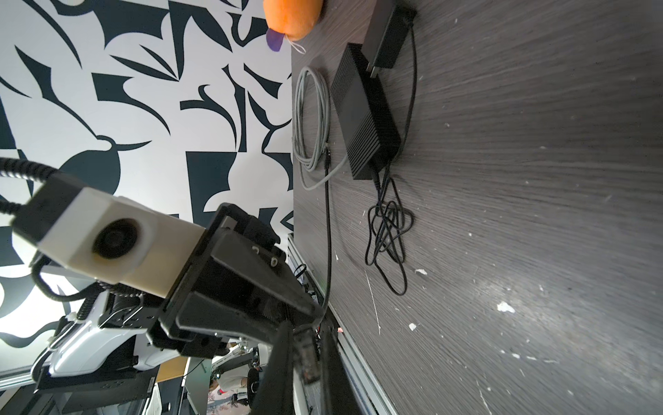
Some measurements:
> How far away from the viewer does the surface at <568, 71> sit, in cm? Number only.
12.0
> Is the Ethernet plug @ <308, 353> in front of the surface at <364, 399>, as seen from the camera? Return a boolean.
True
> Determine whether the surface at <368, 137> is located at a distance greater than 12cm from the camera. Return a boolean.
True
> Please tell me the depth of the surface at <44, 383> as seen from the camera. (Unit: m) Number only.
0.332
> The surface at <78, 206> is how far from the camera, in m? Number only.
0.098
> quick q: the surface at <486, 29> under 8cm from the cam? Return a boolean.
False
